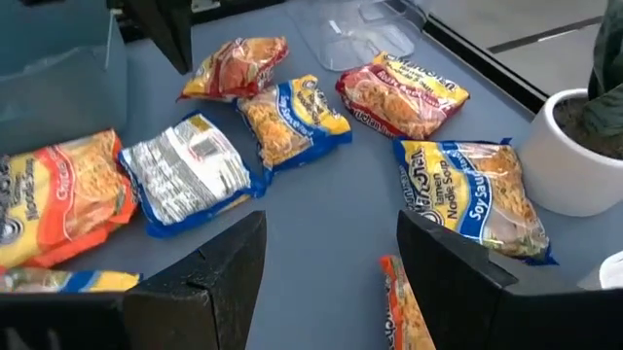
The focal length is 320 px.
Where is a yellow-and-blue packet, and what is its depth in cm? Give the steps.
Position in the image: (299, 127)
Endpoints: (257, 139), (331, 109)
Size in pixels = √((331 − 257)² + (139 − 109)²) = 80 px
True size ≈ 8.6 cm
Depth = focal length × true size ÷ size in pixels = 320 × 8.6 ÷ 80 = 34.4 cm
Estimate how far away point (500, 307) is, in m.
0.06
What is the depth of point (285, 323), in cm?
24.6
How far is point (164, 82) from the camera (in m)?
0.45
